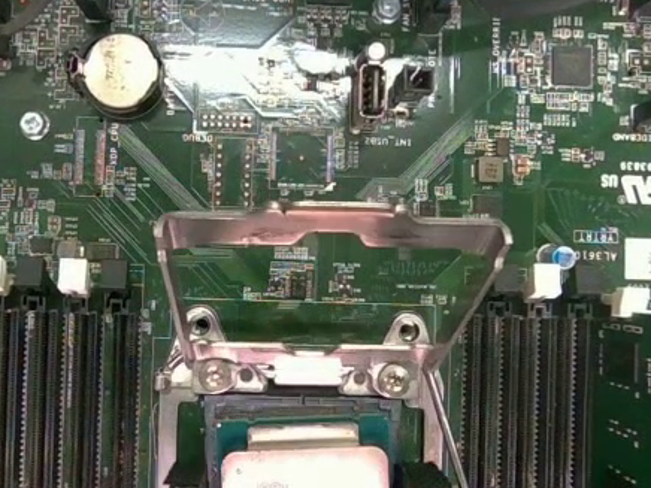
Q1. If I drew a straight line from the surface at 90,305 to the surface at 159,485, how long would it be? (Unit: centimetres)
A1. Close to 5.2 centimetres.

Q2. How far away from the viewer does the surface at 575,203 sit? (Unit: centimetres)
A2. The depth is 17.0 centimetres.

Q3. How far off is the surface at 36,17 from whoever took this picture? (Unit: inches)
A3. Looks like 5.7 inches.

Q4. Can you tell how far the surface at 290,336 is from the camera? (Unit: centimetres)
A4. 15.8 centimetres, roughly.

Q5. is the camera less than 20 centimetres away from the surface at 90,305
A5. yep

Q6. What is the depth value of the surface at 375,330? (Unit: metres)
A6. Maybe 0.161 metres.

